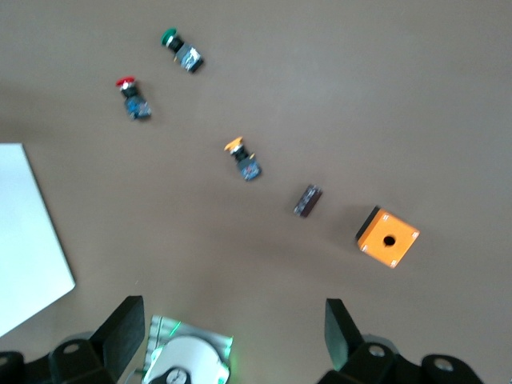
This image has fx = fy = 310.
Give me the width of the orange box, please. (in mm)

87

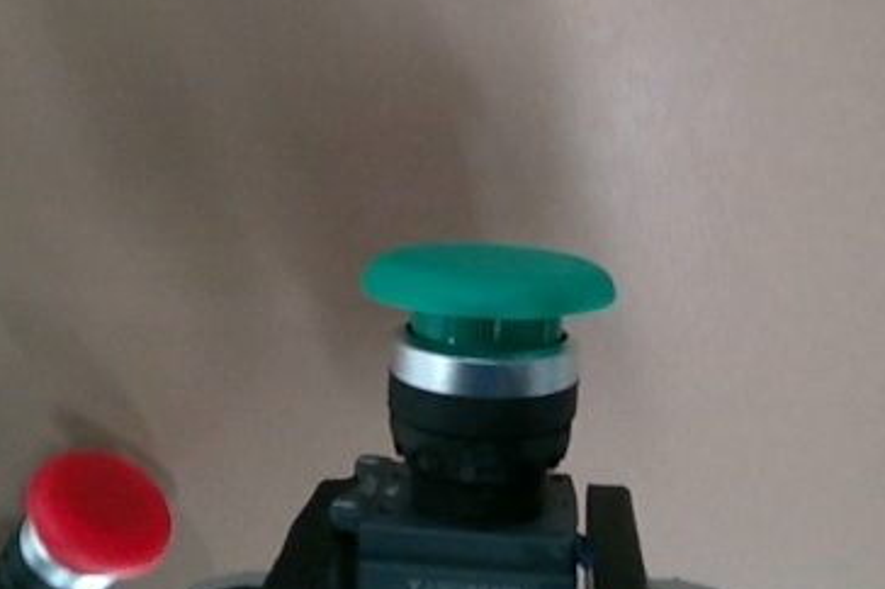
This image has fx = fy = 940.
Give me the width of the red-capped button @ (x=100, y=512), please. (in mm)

34

